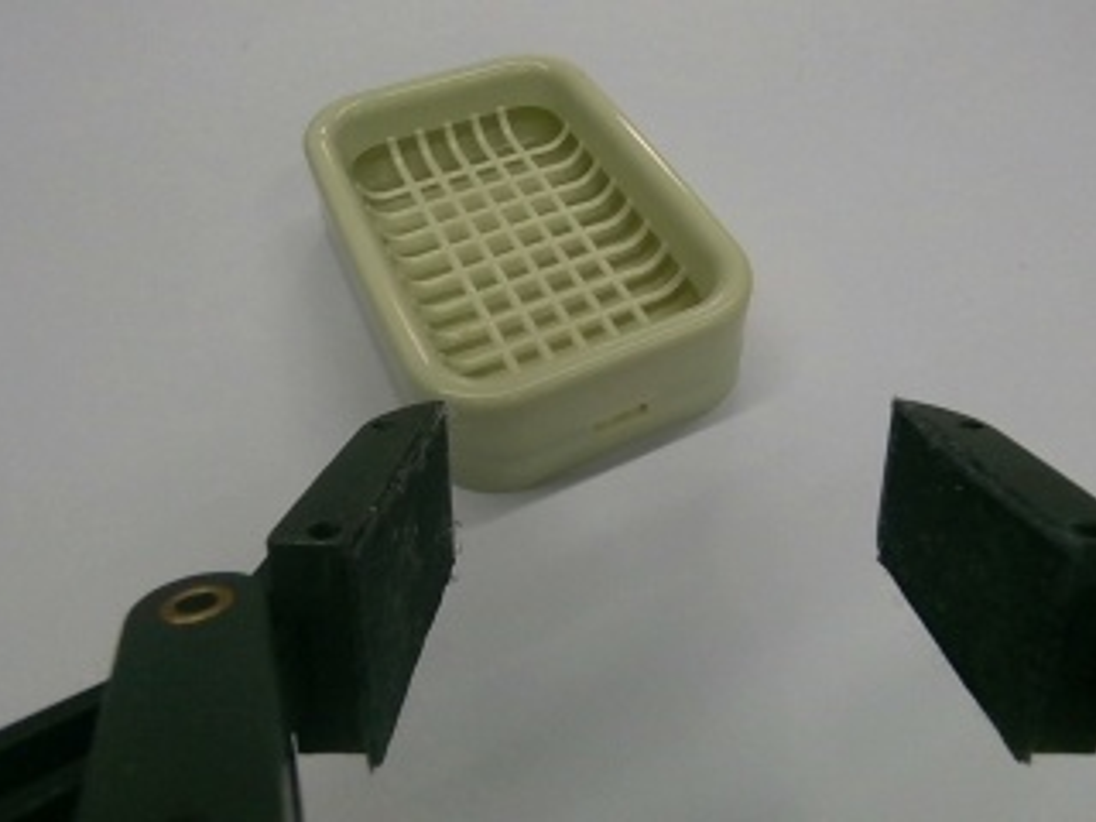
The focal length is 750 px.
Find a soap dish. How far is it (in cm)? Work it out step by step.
Pixel: (546, 268)
Endpoints: (370, 321), (682, 187)
Size in pixels = sqrt((682 - 370)**2 + (321 - 187)**2) = 340 px
Real size ~ 8.4 cm
Depth = focal length * real size / size in pixels = 750 * 8.4 / 340 = 18.5 cm
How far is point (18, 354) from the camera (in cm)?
19.4
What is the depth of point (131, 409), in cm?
18.4
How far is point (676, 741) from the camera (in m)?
0.141
